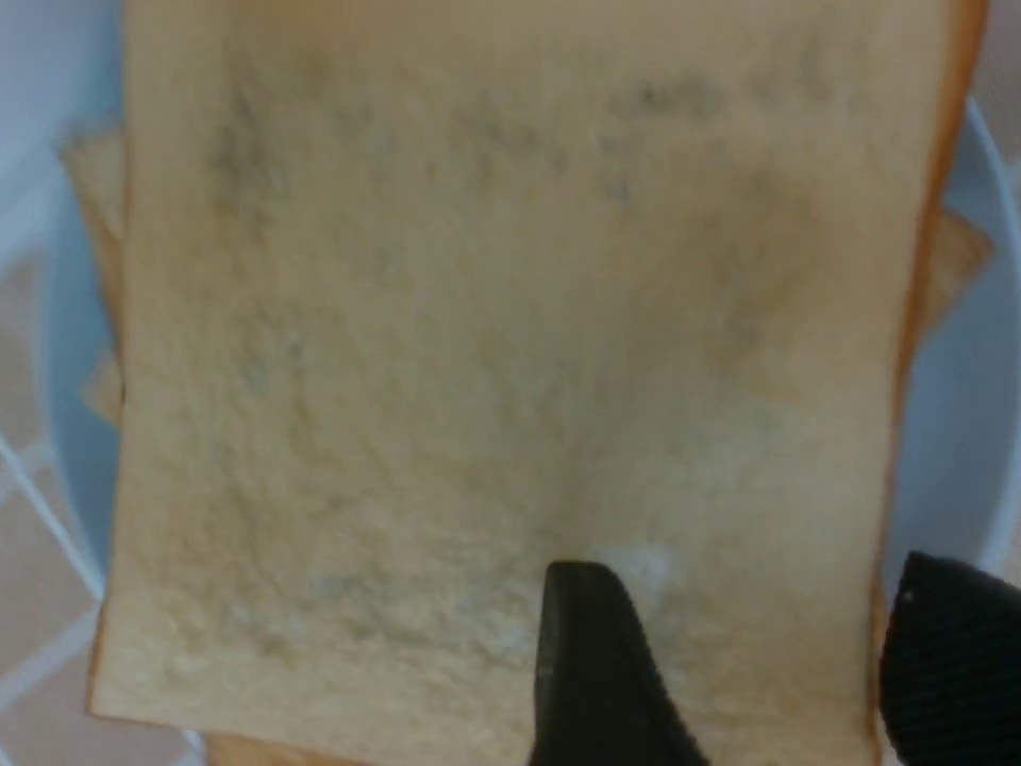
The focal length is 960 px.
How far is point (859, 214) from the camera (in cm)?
13.1
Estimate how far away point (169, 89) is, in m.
0.147
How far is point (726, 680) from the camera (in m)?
0.135
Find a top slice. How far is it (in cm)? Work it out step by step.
Location: (502, 320)
Edges: (120, 354), (898, 394)
Apparent size = √((898 − 120)² + (394 − 354)²) = 779 px
Actual size ≈ 11.2 cm
Distance = focal length × actual size ÷ apparent size = 960 × 11.2 ÷ 779 = 13.8 cm
